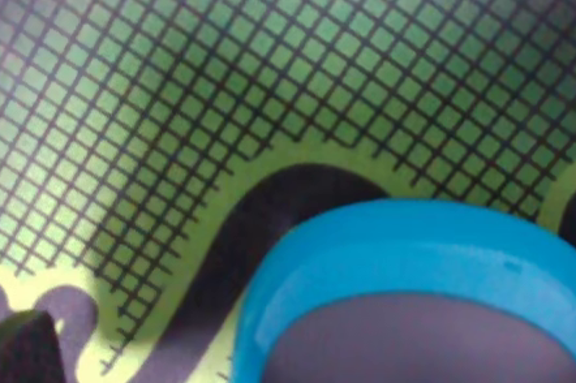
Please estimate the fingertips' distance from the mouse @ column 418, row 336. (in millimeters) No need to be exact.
28 millimeters.
